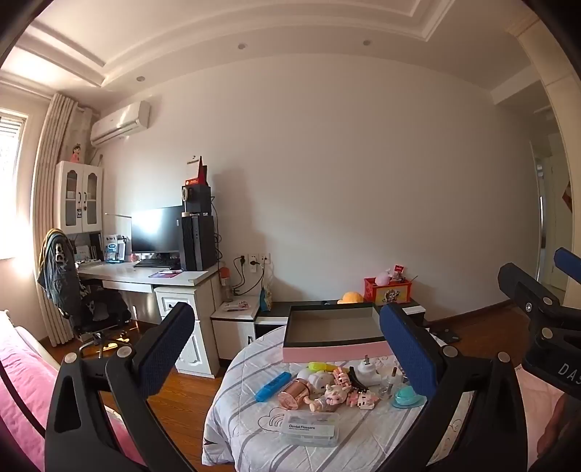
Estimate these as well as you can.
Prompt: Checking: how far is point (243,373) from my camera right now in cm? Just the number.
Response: 44

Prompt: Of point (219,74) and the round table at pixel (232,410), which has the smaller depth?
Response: round table at pixel (232,410)

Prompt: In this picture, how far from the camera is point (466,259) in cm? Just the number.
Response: 161

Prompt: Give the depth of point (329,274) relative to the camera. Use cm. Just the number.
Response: 170

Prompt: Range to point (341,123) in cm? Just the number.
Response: 163

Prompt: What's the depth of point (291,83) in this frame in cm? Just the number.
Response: 163

